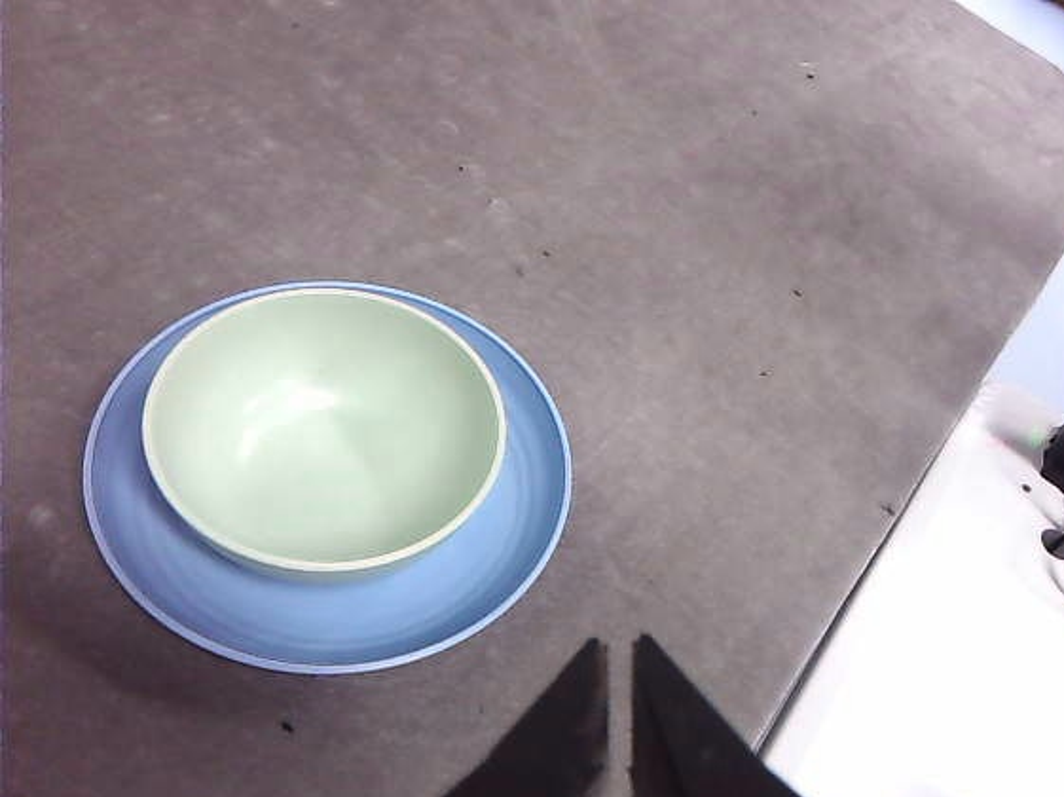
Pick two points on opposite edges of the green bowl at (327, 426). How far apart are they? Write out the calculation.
Physical span ≈ 14.1 cm
Opposite edges: (143, 431), (505, 431)
Apparent span = 505 − 143 = 362 px
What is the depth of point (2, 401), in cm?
37.7
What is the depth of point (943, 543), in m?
0.476
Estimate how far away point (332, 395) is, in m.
0.410
